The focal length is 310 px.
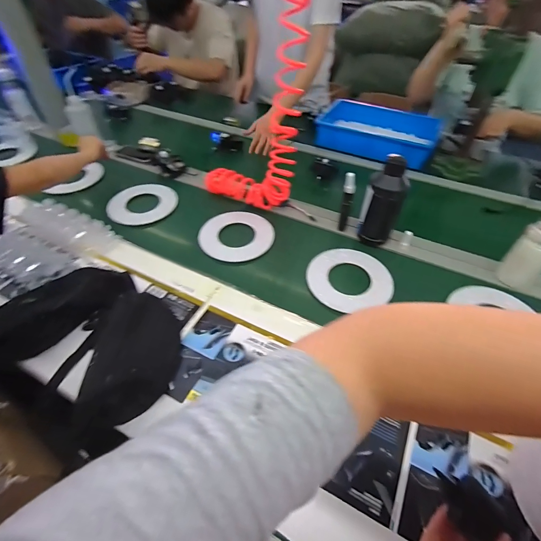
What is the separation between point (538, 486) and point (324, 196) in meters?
0.846

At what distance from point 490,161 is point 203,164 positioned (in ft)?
3.730

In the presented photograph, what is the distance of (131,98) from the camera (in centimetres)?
143.8

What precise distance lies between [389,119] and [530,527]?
1.235 metres

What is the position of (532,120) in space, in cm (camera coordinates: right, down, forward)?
(87.8, -50.4, 103.0)

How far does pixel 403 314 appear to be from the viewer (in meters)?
0.213

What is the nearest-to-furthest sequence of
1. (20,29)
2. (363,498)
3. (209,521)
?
(209,521), (363,498), (20,29)

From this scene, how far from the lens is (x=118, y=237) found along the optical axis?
2.616 feet

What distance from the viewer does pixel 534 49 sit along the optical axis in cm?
98.9

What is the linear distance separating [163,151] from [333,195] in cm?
57.4

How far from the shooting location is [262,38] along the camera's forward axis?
1237 mm

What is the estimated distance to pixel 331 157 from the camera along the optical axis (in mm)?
985

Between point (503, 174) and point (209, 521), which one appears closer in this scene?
point (209, 521)

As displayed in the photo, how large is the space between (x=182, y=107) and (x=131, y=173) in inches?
26.88

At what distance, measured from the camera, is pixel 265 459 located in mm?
172

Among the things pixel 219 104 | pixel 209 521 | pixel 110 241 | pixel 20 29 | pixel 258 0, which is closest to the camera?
pixel 209 521

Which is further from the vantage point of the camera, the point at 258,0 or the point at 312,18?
the point at 258,0

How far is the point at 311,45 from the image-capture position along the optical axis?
986 millimetres

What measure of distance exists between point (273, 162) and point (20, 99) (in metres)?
1.054

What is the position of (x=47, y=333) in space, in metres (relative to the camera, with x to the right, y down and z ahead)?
(-0.459, 0.131, 0.633)

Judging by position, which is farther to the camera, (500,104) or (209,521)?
(500,104)

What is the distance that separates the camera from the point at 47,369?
1.910 feet

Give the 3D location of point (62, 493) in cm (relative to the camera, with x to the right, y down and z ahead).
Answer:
(-10.3, 11.1, 15.3)
